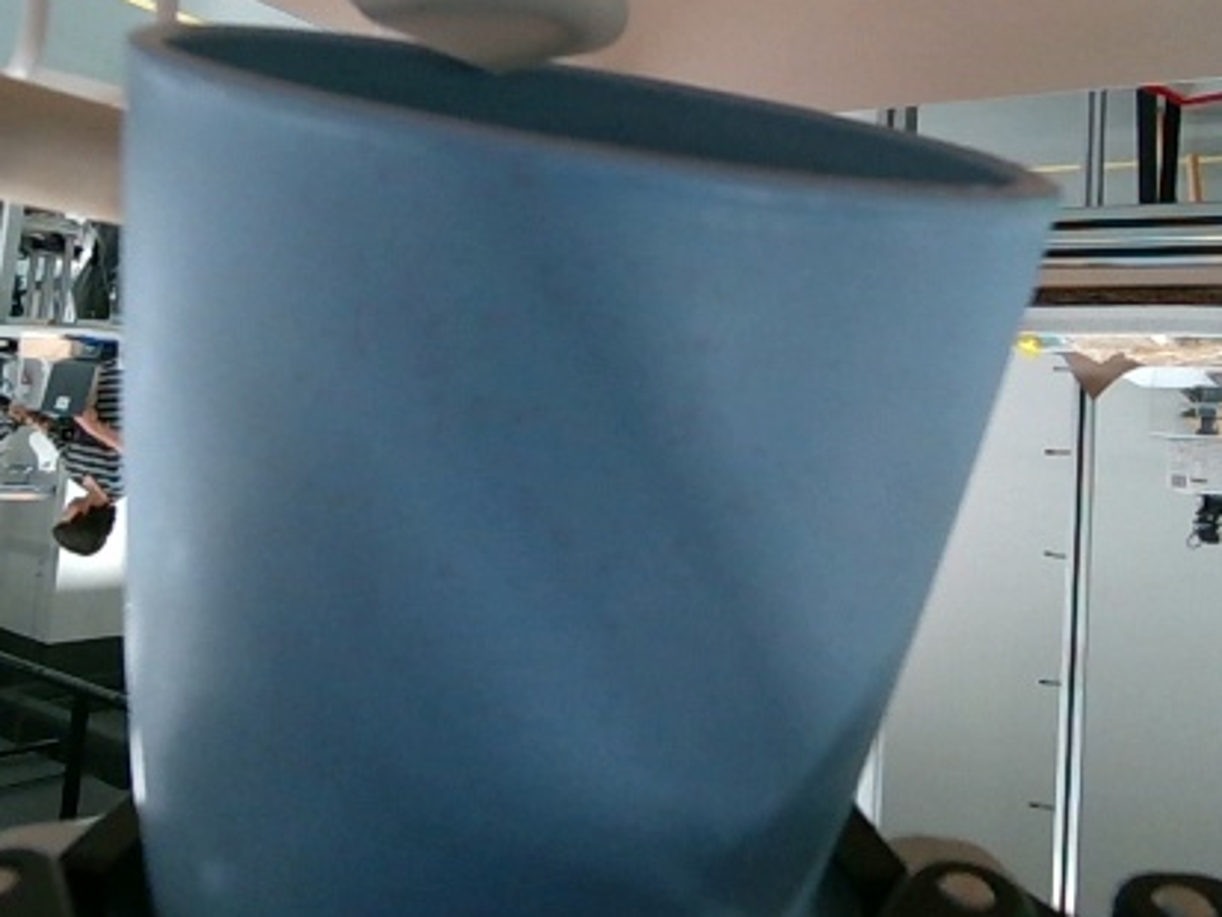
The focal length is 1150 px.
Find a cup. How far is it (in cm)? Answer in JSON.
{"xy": [542, 557], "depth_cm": 7.4}
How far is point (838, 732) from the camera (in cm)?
9.1
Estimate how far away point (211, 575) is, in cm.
8.3
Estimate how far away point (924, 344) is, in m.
0.076
